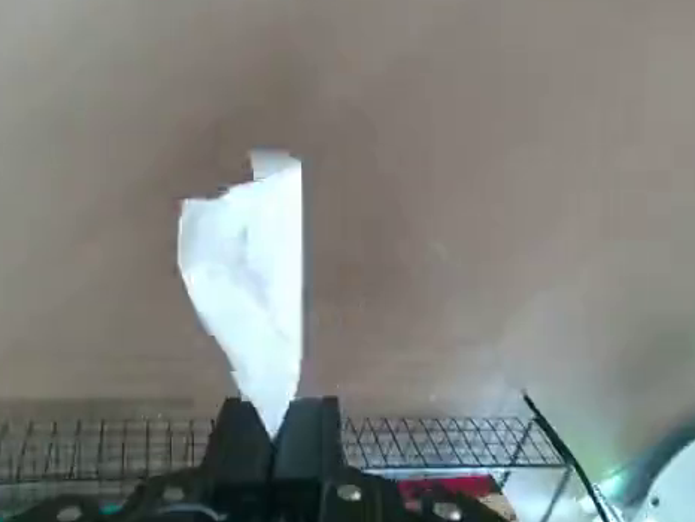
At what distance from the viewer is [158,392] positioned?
0.350 metres

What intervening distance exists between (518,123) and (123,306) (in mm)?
242

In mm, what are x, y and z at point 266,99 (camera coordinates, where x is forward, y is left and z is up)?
(280, 40, 80)

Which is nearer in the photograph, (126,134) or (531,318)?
(126,134)

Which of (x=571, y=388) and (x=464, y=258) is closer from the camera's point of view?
(x=464, y=258)

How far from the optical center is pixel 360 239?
33.4cm

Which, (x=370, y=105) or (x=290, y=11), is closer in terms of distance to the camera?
(x=290, y=11)

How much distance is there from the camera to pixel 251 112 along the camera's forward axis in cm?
28.1

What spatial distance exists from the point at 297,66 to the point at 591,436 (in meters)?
0.387

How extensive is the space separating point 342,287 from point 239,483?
242mm

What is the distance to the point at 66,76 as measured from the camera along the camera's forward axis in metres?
0.251

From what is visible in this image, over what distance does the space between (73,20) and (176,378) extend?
0.678 ft

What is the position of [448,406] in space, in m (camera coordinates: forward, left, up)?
(0.422, -0.072, -0.104)

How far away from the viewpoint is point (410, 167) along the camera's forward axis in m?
0.320

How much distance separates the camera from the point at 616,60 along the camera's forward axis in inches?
12.61

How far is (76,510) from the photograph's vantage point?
3.66 inches

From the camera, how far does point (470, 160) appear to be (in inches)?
12.89

